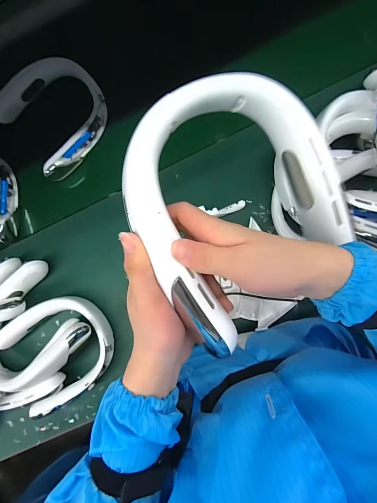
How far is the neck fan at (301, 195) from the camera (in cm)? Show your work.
Edge pixels: (128, 143), (234, 349)
Physical span: about 19.9 cm
Apparent span = sqrt((234 - 128)^2 + (349 - 143)^2) = 232 px
Focal length: about 300 px
Distance from the camera = focal length * physical span / apparent span = 300 * 19.9 / 232 = 25.7 cm
